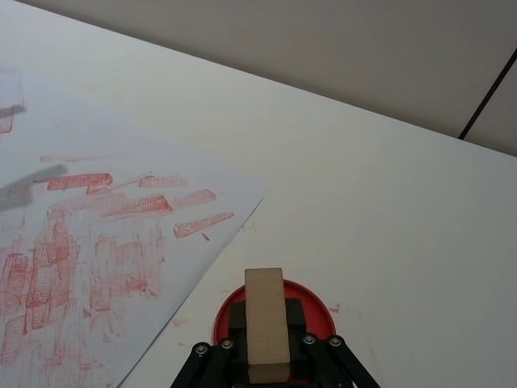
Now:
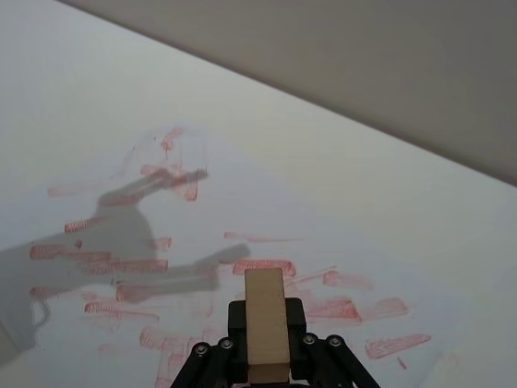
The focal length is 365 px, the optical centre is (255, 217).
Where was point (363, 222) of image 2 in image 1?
[181, 133]
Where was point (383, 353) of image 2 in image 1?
[189, 231]
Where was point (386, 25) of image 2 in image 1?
out of view
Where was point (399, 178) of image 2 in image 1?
[218, 95]
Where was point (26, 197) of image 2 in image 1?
out of view
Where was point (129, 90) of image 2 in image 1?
out of view
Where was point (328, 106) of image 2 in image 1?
[155, 40]
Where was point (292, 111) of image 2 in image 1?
[117, 46]
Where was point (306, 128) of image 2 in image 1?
[130, 60]
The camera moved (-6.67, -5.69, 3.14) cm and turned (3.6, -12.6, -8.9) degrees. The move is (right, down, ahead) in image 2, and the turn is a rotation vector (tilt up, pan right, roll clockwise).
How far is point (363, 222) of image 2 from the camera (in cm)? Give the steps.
Match in image 1: (181, 133)
Lens distortion: small
With the camera's turn undone = (181, 133) rotated by (-3.6, 12.6, 8.9) degrees = (274, 154)
Shift in x = 274 - 363 = -89 px
Pixels from centre = 274 - 255 = 19 px
Depth = (focal length * move right - pixels from centre * move ahead) / shift = (365 * (-6.67) - 19 * 3.14) / (-89) = (-2434.55 - 59.66) / (-89) = -2494.21 / (-89) = 28.0 cm
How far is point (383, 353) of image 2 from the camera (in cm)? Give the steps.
Match in image 1: (189, 231)
Lens distortion: small
With the camera's turn undone = (189, 231) rotated by (-3.6, 12.6, 8.9) degrees = (266, 250)
Shift in x = 266 - 383 = -117 px
Pixels from centre = 266 - 255 = 11 px
Depth = (focal length * move right - pixels from centre * move ahead) / shift = (365 * (-6.67) - 11 * 3.14) / (-117) = (-2434.55 - 34.54) / (-117) = -2469.09 / (-117) = 21.1 cm
